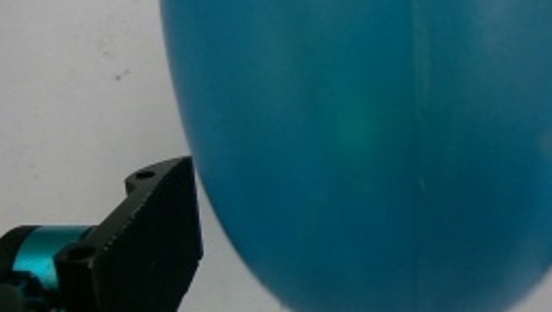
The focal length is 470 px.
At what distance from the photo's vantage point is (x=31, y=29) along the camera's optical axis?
0.250 meters

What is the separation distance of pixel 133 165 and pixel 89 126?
0.030m

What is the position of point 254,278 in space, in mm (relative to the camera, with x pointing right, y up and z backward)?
(-8, -52, -201)

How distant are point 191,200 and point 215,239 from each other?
0.099 m

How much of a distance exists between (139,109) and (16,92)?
63 millimetres

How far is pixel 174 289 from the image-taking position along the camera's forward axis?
9.2cm

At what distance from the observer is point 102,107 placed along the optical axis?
0.232 m

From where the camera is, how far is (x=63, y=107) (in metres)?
0.236

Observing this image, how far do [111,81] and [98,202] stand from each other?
59mm

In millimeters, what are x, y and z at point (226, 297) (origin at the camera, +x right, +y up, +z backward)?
(-20, -59, -201)

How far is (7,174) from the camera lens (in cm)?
23.1

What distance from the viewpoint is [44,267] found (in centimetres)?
7.7

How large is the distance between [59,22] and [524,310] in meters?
0.255

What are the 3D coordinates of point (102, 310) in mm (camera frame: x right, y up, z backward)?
(-24, -22, -68)

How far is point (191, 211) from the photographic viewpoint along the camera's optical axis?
0.364 ft

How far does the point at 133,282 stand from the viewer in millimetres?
77

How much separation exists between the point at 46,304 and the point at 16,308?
13mm

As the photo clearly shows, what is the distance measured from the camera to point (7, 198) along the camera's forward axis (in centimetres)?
22.8
